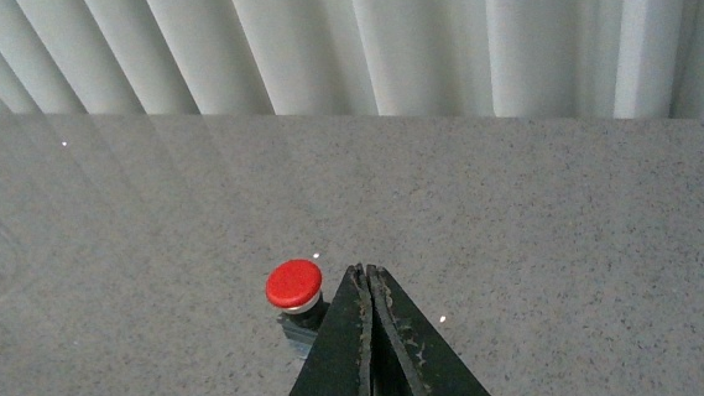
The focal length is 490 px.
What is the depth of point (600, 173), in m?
0.41
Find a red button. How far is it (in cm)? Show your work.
Location: (296, 281)
Edge pixels: (266, 284), (321, 284)
Span in pixels = 321 - 266 = 55 px
Physical span ≈ 3.6 cm
Distance from the camera = focal length * physical span / span in pixels = 490 * 3.6 / 55 = 32.1 cm
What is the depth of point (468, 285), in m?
0.37
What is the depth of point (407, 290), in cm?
38.1
